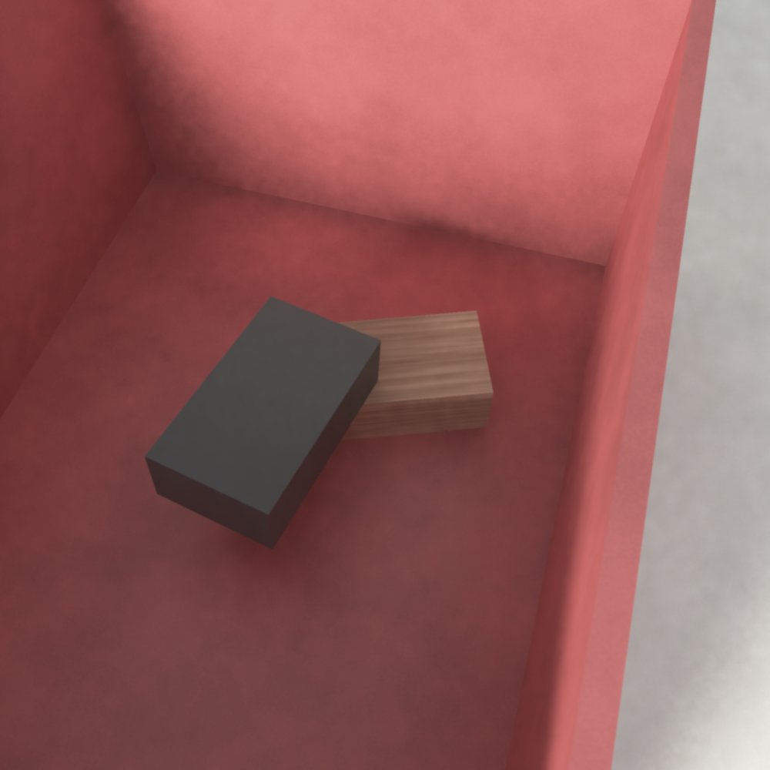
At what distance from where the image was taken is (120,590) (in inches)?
14.96

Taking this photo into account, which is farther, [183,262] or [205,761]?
[183,262]

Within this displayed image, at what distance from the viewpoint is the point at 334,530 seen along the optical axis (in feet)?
1.297

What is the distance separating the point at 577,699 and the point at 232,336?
30.7cm

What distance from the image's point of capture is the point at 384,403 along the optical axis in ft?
1.300

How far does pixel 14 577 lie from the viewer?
1.259ft

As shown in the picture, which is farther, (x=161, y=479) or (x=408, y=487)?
(x=408, y=487)

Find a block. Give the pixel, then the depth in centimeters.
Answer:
[266,420], 34.8 centimeters

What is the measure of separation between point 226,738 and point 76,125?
30.7 centimetres

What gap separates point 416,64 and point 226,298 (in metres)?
0.162

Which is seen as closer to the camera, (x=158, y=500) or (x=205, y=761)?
(x=205, y=761)

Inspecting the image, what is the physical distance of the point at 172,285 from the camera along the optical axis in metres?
0.477

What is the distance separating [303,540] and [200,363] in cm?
11.7

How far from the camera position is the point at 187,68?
45.2 centimetres

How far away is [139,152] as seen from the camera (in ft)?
1.647

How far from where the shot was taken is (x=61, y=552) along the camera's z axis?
0.390m

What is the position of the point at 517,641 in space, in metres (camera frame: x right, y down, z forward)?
(0.058, 0.112, 0.367)

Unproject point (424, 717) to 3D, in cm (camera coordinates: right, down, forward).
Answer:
(1.7, 13.8, 35.0)
